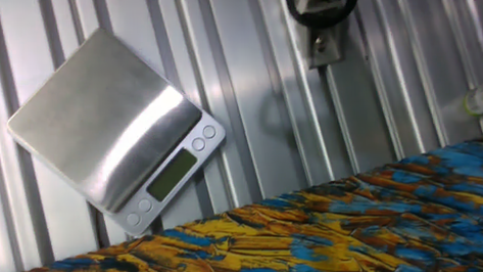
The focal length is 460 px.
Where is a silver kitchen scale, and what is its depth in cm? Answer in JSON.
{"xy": [108, 124], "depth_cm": 33.4}
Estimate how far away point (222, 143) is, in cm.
35.8
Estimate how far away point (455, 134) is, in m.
0.381
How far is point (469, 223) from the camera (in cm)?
37.3
